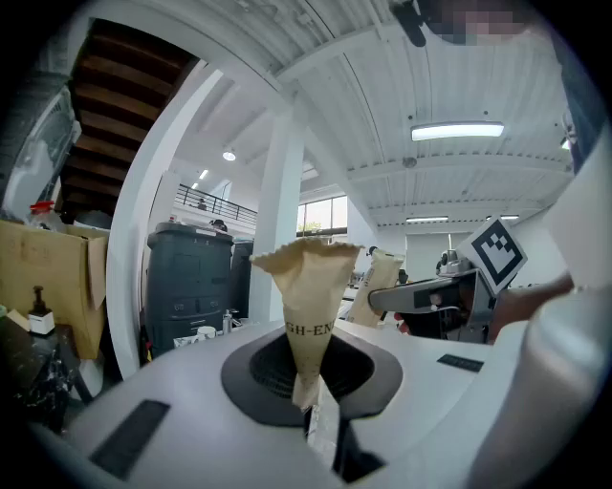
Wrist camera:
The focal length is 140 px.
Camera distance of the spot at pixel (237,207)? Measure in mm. approximately 5789 millimeters
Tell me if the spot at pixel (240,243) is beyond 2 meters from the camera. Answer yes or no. no
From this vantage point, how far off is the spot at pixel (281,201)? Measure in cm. approximately 94.5 centimeters
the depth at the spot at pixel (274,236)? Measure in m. approximately 0.905 meters
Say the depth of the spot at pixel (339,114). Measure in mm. approximately 1312 millimeters
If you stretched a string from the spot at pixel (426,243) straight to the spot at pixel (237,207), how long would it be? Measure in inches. approximately 306.0 inches
